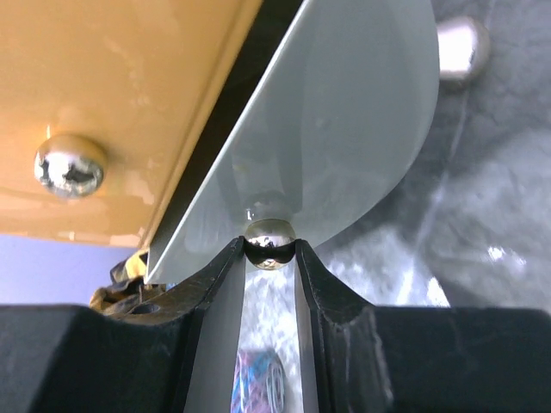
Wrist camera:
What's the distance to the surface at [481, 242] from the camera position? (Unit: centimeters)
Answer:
Depth: 12.3 cm.
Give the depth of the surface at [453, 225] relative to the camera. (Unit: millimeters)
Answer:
Somewhere near 135 mm.
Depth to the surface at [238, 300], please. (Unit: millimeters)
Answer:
That's 119 mm.
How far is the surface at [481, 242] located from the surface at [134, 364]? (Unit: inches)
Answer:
Straight line: 4.8 in.
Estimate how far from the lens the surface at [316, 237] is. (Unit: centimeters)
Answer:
Estimated at 16.8 cm.
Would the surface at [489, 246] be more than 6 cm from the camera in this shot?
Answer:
yep
